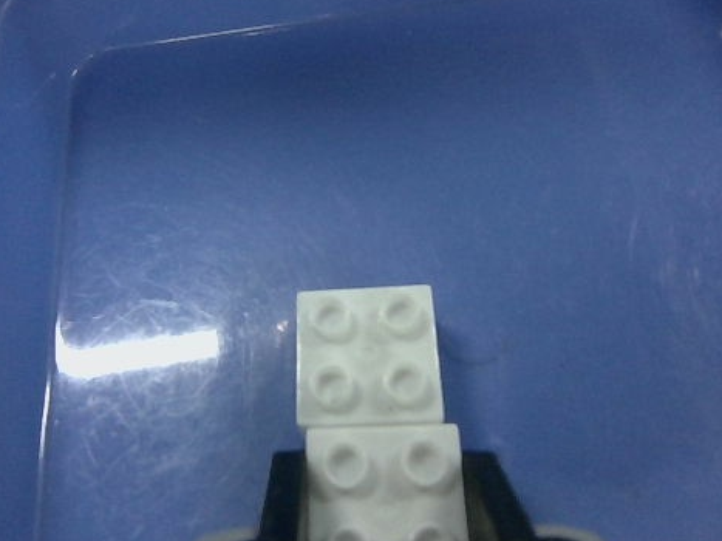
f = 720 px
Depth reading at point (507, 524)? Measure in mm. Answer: 128
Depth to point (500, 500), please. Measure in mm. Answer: 137
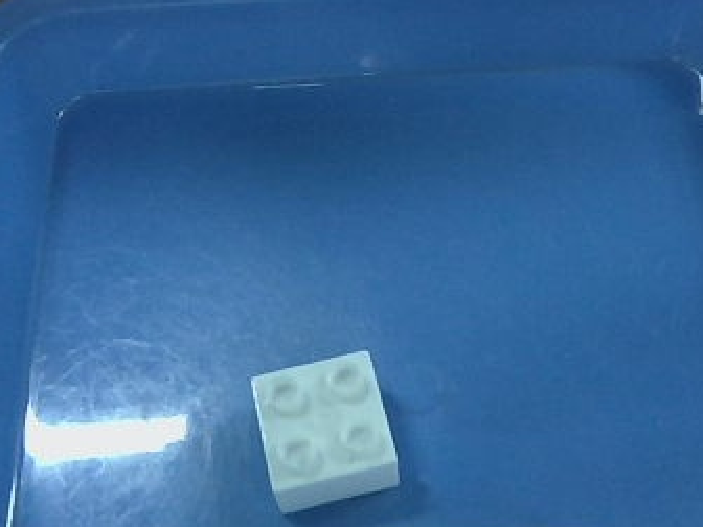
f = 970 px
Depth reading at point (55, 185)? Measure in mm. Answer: 316
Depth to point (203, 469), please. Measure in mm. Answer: 264
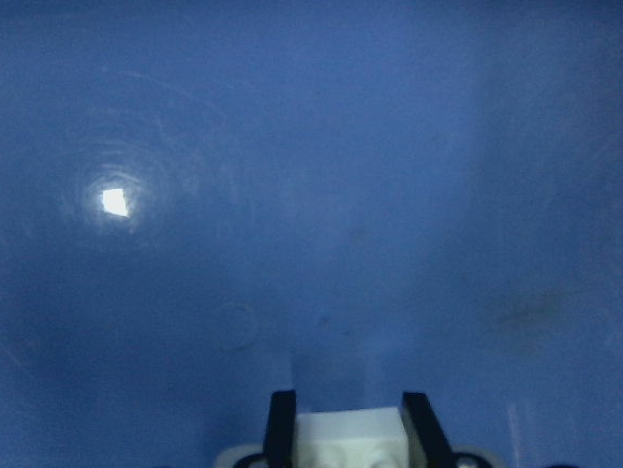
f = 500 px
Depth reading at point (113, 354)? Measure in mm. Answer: 166
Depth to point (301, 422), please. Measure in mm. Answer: 146
